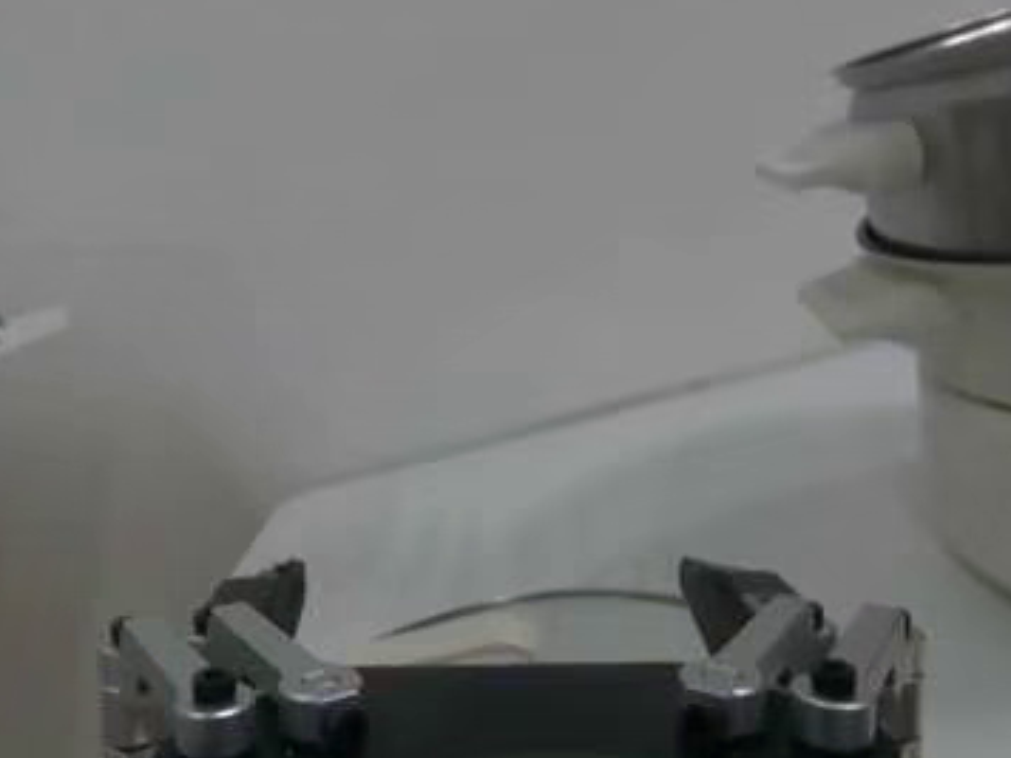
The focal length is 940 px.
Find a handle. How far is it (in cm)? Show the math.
Location: (864, 157)
Opposite edges: (773, 157), (921, 157)
Size in pixels = 921 − 773 = 148 px
Real size ≈ 5.7 cm
Depth = focal length × real size / size in pixels = 940 × 5.7 / 148 = 36.2 cm
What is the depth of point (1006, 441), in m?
0.340
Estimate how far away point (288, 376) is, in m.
0.779
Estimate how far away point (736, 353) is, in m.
0.732
